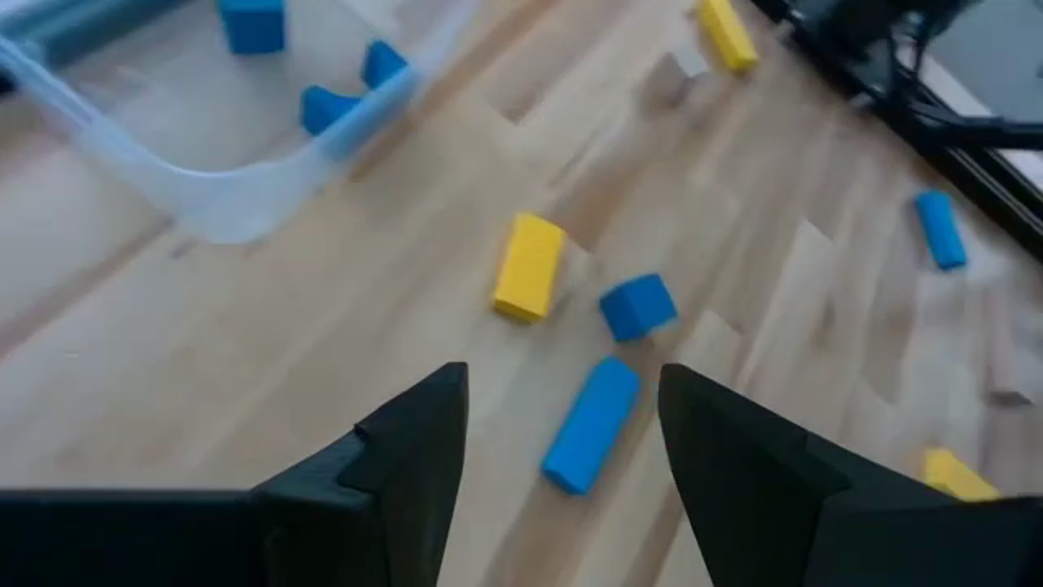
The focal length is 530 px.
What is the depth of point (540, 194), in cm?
34.5
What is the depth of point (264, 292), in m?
0.260
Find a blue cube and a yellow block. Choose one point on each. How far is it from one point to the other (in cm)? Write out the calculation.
Blue cube: pixel (638, 305), depth ≈ 30.8 cm
Yellow block: pixel (528, 266), depth ≈ 30.6 cm
Offset across the image ≈ 6.7 cm
Depth offset = 30.8 - 30.6 = 0.2 cm
Distance = sqrt(offset across the image^2 + depth offset^2) = sqrt(6.7^2 + 0.2^2) = 6.7 cm
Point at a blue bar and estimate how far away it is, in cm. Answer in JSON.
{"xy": [590, 423], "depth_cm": 28.6}
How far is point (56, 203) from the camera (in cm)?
23.9
